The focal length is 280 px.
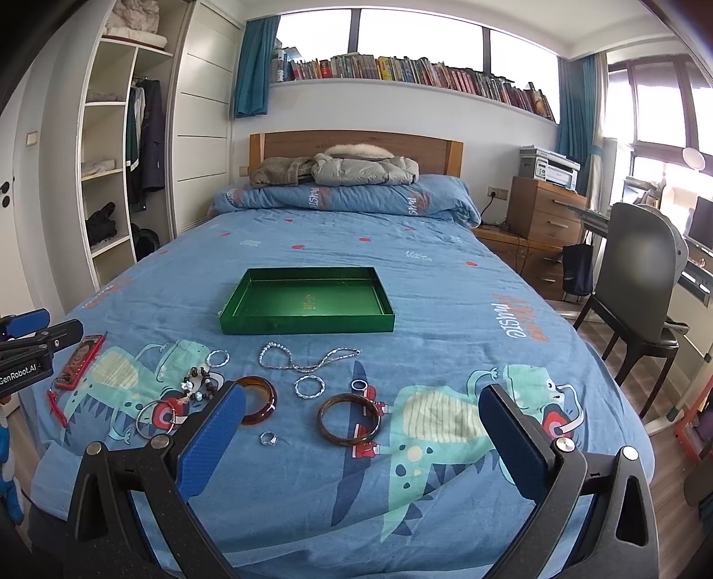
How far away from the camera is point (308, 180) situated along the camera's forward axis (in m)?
1.449

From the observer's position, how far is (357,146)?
1.472 metres

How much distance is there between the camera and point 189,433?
2.61 inches

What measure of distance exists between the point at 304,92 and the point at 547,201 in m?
1.884

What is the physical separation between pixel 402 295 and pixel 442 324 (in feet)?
0.420

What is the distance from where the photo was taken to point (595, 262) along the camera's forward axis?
55.38 inches

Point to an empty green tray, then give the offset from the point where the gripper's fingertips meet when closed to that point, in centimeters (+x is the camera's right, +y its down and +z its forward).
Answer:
(307, 322), offset (-9.2, -0.6, 31.1)

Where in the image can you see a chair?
[636, 285]

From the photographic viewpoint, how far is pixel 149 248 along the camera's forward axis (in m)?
1.309

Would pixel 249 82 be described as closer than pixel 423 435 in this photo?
No

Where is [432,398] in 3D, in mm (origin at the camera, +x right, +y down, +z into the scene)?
(91, 126, 341)

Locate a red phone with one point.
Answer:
(77, 360)

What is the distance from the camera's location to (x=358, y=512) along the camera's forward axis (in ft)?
0.705

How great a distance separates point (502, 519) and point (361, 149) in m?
1.724

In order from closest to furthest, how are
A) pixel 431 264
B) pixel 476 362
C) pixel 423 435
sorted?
pixel 423 435
pixel 476 362
pixel 431 264

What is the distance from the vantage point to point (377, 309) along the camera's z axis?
533mm

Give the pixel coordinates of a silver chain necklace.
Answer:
(305,368)

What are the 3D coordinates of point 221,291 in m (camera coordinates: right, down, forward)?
(-0.322, -0.029, 0.564)

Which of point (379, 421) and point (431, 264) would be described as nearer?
point (379, 421)

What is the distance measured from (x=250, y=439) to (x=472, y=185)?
210.1cm

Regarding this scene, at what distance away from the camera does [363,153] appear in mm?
1463
